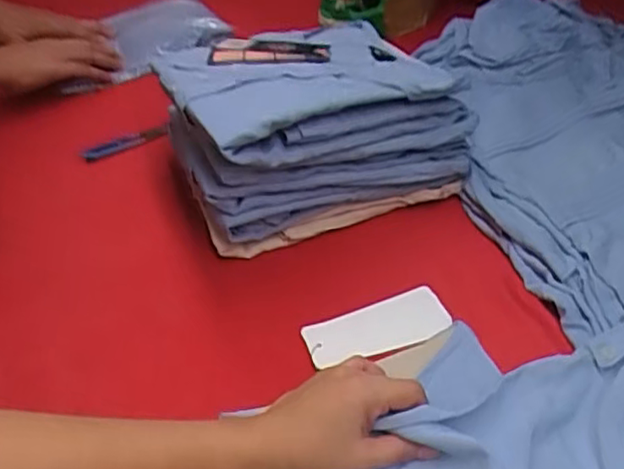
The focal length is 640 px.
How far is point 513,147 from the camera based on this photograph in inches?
26.63

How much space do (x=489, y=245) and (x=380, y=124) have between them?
152mm

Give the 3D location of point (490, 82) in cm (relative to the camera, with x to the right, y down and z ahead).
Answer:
(20.2, -17.1, 72.6)

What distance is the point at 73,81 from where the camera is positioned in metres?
0.861

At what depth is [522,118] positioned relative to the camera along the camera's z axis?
0.707 meters

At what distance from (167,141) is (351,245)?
226 millimetres

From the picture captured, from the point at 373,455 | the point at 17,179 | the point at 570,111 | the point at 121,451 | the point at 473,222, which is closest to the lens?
the point at 121,451

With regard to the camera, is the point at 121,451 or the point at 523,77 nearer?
the point at 121,451

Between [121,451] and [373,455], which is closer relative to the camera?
[121,451]

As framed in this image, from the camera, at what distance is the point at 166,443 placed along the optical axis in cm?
39.6

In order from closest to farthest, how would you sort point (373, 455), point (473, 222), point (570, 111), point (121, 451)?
point (121, 451) < point (373, 455) < point (473, 222) < point (570, 111)

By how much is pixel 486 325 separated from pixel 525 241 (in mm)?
96

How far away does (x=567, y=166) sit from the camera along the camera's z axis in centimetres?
62.4

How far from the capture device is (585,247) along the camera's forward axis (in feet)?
1.783

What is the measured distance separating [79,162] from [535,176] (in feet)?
1.779

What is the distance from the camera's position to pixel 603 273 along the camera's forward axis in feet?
1.708

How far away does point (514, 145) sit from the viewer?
0.679m

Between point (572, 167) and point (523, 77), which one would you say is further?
point (523, 77)

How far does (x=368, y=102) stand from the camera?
0.551m

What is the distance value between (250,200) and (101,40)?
484 millimetres

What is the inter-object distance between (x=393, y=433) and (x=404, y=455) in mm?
17

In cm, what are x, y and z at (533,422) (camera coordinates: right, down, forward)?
(15.2, 12.9, 44.2)

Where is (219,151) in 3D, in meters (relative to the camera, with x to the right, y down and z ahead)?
(-0.076, -0.067, 0.526)
